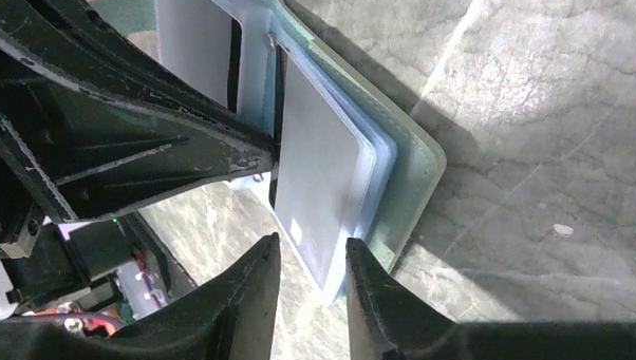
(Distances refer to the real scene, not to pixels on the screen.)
- point-to-point distance the spot at pixel (625, 128)–the spot at pixel (156, 145): 15 centimeters
- range to the spot at pixel (312, 36): 14 centimeters
- more distant of the spot at pixel (594, 0) / the spot at pixel (237, 159): the spot at pixel (237, 159)
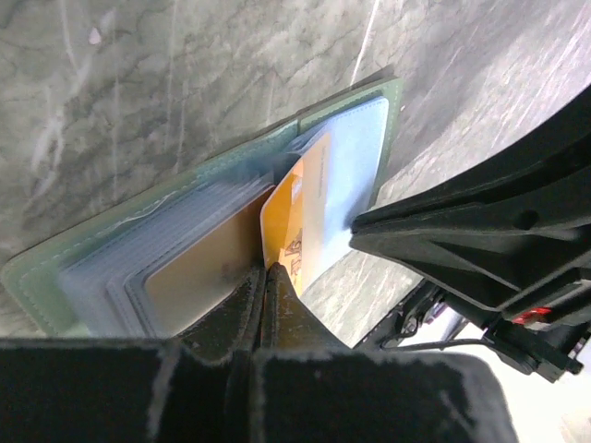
- point-to-point distance the spot at pixel (179, 177)–the spot at pixel (404, 212): 11 centimeters
- range to the spot at pixel (179, 177): 12 centimeters
- more distant of the spot at pixel (121, 198) / the spot at pixel (589, 149): the spot at pixel (589, 149)
